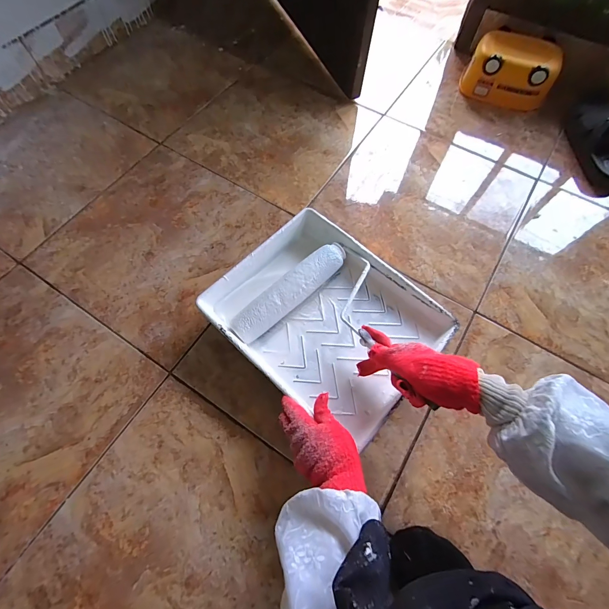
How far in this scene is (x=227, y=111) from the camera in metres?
0.809

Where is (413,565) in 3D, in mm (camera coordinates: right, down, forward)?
(146, 349, 420)

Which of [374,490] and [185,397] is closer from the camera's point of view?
[374,490]

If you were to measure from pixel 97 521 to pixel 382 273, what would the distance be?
23.17 inches

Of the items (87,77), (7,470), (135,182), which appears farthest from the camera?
(87,77)

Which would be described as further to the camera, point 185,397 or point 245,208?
point 245,208

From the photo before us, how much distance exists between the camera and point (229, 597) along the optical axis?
42.6 centimetres

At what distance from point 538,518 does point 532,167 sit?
28.41 inches

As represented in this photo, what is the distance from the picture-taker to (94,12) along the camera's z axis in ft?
2.786

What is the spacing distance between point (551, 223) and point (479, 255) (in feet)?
0.670

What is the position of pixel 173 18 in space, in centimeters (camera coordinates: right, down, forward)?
(-41.0, -89.6, 98.3)

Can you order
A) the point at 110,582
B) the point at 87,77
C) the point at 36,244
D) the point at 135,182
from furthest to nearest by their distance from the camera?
the point at 87,77
the point at 135,182
the point at 36,244
the point at 110,582

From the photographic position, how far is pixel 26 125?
30.81 inches

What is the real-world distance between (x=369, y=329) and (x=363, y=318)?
72 millimetres

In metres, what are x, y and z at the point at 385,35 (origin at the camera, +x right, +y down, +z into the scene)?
(0.267, -0.881, 1.027)

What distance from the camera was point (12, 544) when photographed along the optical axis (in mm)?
446

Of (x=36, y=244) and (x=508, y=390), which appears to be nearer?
(x=508, y=390)

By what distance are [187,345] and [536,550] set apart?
62.3 cm

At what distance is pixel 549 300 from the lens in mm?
607

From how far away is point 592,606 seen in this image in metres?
0.431

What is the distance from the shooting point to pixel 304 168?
2.426 feet

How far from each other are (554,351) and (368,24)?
2.507 ft

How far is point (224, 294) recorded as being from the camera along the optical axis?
55.0 cm
